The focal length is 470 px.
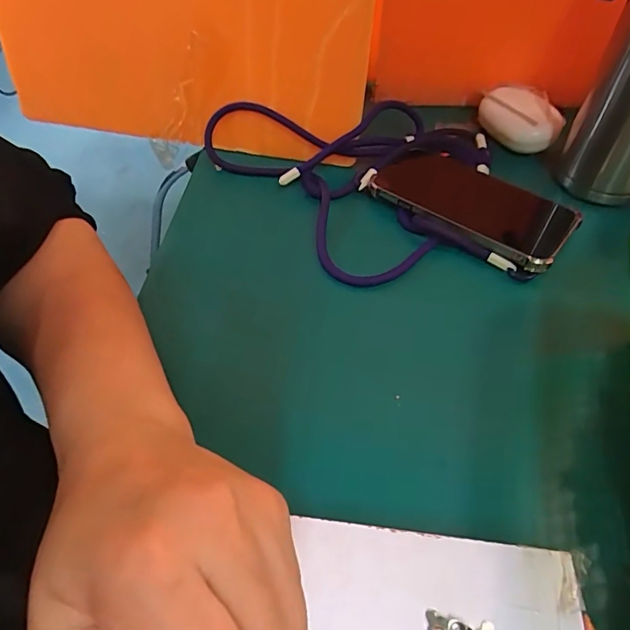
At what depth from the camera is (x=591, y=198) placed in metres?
0.41

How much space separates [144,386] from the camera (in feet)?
0.69

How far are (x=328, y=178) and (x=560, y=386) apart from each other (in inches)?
10.55

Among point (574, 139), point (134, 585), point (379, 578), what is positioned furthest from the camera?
point (574, 139)

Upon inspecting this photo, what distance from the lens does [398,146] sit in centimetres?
44.0

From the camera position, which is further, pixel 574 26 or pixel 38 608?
pixel 574 26

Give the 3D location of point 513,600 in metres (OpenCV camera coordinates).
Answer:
(0.092, 0.133, 0.217)

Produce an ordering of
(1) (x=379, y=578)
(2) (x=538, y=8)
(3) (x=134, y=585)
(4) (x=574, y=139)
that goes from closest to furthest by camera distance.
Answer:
(3) (x=134, y=585)
(1) (x=379, y=578)
(4) (x=574, y=139)
(2) (x=538, y=8)

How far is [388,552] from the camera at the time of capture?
23.0 centimetres

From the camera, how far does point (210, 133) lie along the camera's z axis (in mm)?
438

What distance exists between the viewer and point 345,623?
213mm

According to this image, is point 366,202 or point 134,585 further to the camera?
point 366,202

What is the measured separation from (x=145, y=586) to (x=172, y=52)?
0.44 meters

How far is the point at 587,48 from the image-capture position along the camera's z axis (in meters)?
0.51

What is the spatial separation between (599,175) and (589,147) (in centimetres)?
2.6

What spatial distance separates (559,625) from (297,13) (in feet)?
1.44

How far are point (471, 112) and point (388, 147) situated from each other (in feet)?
0.41

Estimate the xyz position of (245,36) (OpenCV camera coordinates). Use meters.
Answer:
(-0.063, -0.253, 0.423)

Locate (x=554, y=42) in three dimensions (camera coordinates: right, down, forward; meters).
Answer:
(0.261, -0.297, 0.509)

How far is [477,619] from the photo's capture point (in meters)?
0.21

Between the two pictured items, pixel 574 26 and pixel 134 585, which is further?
pixel 574 26

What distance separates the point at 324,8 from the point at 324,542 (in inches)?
14.72

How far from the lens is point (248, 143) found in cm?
45.4
